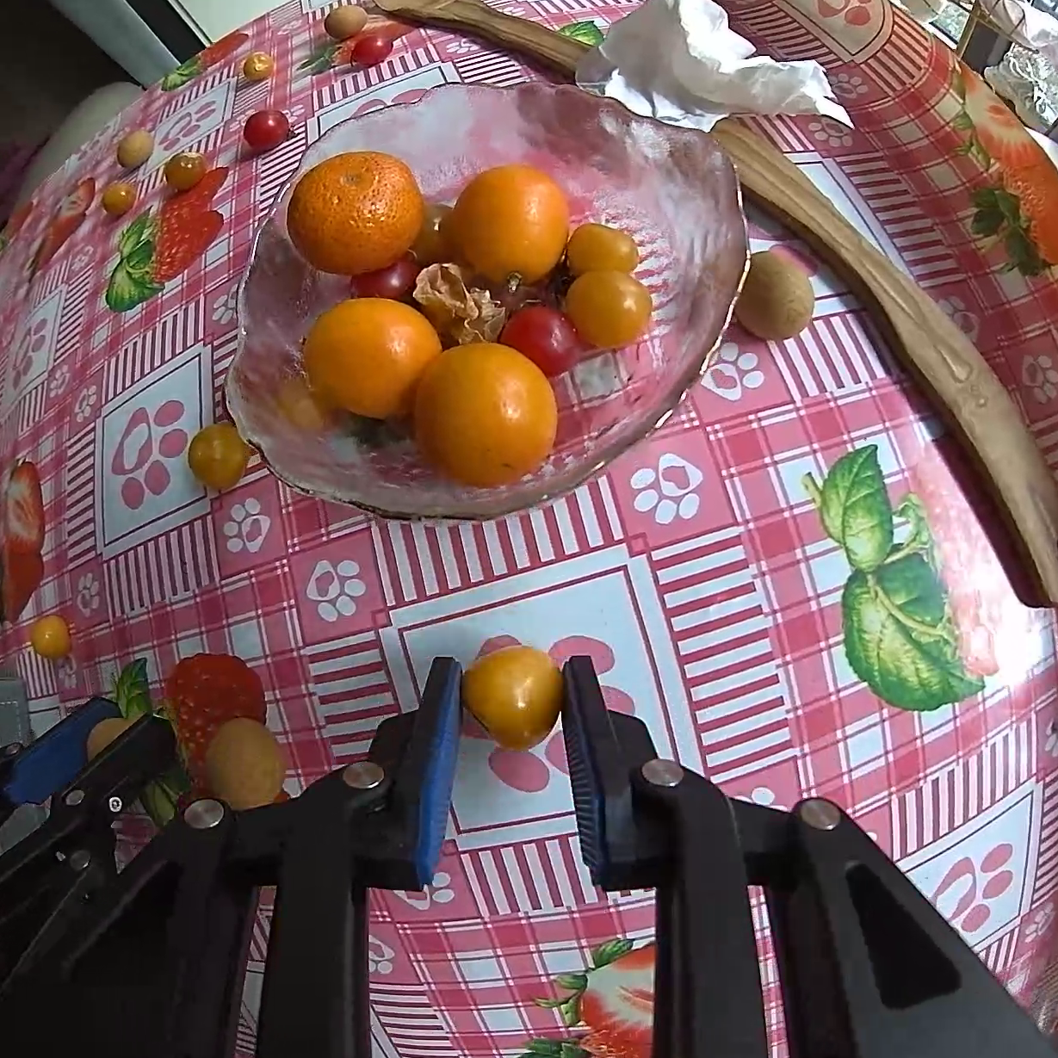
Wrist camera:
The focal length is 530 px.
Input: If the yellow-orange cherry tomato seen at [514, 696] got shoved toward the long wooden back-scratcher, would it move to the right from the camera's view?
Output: Yes.
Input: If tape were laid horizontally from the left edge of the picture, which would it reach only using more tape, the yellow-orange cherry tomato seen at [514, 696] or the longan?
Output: The longan.
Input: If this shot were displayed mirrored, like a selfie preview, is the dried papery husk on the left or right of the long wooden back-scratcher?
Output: Right.
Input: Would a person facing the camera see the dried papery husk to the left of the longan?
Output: No.
